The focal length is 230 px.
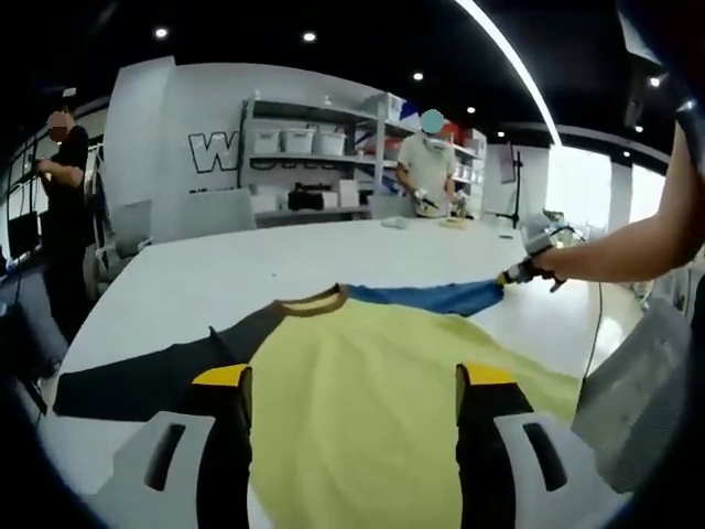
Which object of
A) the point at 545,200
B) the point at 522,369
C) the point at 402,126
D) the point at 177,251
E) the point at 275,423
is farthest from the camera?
the point at 545,200

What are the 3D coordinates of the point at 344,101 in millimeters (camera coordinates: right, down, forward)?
(-186, -2204, 2630)

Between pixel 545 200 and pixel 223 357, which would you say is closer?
pixel 223 357

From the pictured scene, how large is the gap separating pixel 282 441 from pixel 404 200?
1.61 metres

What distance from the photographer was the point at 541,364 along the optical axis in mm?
234

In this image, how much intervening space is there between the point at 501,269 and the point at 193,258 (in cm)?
94.9

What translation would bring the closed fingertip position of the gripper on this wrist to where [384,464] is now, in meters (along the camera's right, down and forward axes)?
(0.025, 0.115, 0.015)

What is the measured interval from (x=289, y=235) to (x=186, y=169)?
1.98 m

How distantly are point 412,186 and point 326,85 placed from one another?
2.12 m

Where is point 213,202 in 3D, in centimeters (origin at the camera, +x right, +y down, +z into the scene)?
(-83.0, -35.4, 112.4)

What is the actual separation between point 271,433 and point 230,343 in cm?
15.2

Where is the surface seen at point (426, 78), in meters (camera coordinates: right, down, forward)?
(1.156, -3.104, 2.883)

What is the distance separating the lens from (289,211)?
2053 millimetres

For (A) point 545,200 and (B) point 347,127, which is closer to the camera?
(B) point 347,127

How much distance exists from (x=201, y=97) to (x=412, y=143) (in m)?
2.31

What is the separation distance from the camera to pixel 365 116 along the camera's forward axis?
228.9 cm

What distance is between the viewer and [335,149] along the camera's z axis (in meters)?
2.20

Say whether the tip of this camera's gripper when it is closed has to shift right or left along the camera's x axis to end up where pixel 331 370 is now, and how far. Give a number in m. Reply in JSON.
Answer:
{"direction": "left", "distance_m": 0.028}

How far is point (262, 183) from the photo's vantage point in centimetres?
240.5

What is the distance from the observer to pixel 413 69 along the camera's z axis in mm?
2511

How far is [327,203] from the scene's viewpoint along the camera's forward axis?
2393 millimetres

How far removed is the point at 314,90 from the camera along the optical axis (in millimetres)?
2348

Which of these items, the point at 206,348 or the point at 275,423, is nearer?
the point at 275,423

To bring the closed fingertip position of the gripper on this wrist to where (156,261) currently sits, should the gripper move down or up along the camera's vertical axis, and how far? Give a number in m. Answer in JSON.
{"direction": "up", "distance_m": 0.058}

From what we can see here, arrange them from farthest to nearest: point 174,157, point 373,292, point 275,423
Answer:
1. point 174,157
2. point 373,292
3. point 275,423

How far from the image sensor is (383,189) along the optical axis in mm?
3330

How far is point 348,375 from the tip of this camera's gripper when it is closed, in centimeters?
14.0
